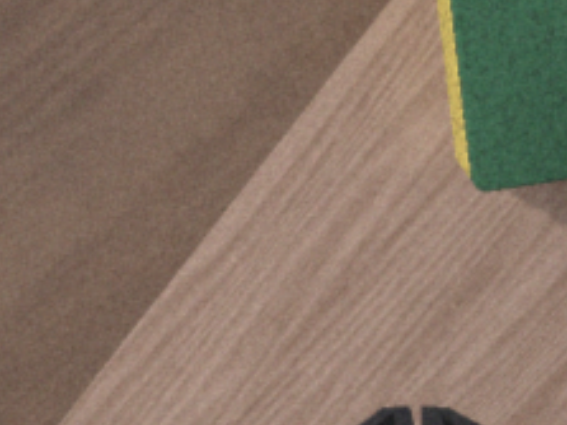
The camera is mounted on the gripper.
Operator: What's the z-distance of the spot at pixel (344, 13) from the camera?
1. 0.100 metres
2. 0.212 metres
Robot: 2
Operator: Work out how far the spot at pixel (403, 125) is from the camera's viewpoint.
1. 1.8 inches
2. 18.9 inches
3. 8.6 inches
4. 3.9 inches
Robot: 3
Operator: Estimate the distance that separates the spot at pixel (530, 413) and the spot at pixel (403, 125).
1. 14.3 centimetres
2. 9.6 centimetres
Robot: 2
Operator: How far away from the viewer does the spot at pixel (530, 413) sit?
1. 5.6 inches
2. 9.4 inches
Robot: 2
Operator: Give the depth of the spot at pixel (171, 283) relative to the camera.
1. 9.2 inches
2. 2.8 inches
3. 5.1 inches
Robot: 1
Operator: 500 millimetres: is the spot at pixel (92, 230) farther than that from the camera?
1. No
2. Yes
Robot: 1
